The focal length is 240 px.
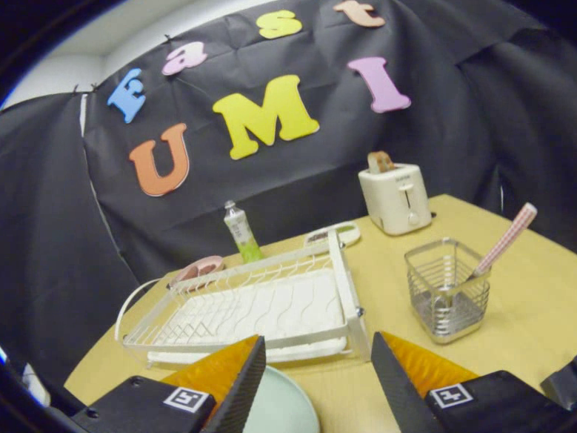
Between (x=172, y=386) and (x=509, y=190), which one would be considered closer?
(x=172, y=386)

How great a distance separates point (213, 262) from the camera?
0.76m

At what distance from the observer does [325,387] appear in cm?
19.4

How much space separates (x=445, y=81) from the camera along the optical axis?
0.65 meters

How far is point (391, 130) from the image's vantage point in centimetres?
76.0

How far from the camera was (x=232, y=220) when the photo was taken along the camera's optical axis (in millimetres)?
633

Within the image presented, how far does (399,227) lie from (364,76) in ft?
2.22

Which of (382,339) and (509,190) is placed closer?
(382,339)

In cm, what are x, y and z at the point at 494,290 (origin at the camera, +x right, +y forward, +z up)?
(27.2, 21.3, -10.6)

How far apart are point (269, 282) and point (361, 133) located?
2.119ft

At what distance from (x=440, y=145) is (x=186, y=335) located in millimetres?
1035

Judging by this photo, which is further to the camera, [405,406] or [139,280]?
[139,280]

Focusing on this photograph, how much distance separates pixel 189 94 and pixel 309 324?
1.06 metres

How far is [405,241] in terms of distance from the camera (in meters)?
0.48

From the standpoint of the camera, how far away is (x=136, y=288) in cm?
98.9

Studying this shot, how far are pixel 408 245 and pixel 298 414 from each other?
1.376 feet

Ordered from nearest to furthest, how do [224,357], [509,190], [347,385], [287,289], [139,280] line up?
1. [224,357]
2. [347,385]
3. [287,289]
4. [509,190]
5. [139,280]

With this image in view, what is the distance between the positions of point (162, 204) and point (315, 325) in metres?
0.92

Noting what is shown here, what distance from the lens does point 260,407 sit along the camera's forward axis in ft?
0.60

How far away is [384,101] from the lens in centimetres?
73.1

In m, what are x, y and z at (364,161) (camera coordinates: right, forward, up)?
(0.266, 0.806, 0.233)

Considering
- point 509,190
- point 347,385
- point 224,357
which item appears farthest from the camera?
point 509,190

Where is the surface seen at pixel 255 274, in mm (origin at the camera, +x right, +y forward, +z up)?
(-83, 571, -162)
